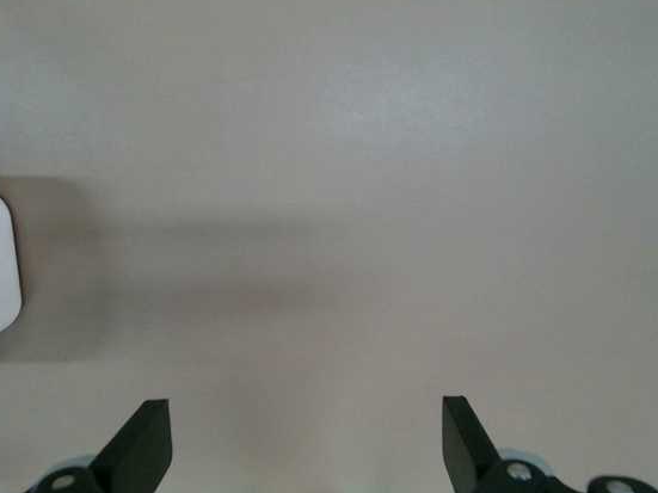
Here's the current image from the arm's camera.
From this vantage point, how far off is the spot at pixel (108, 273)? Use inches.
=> 24.7 in
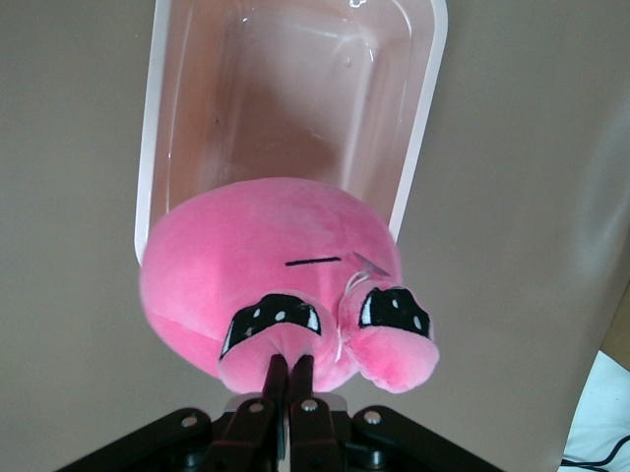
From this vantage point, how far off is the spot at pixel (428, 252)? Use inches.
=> 20.4 in
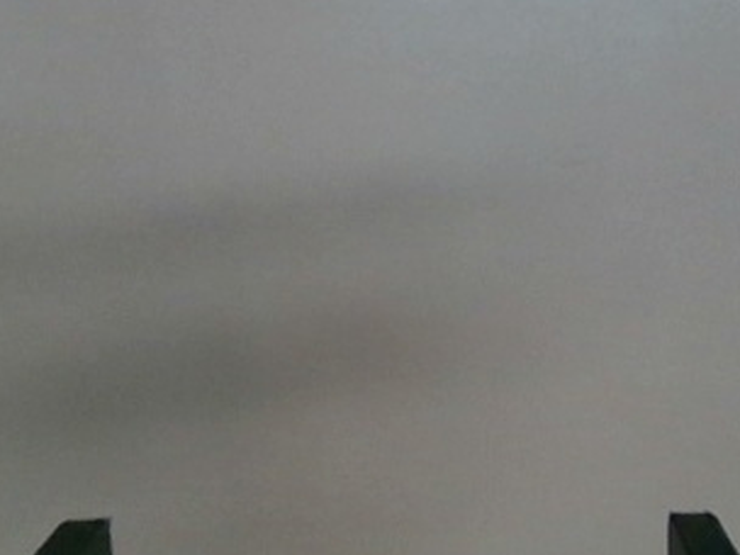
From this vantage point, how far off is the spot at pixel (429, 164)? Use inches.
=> 22.8 in
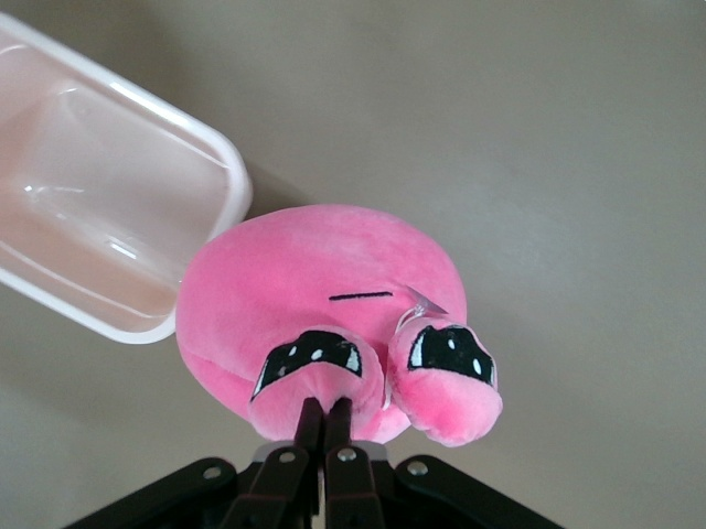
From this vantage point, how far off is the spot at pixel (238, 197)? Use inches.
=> 16.2 in
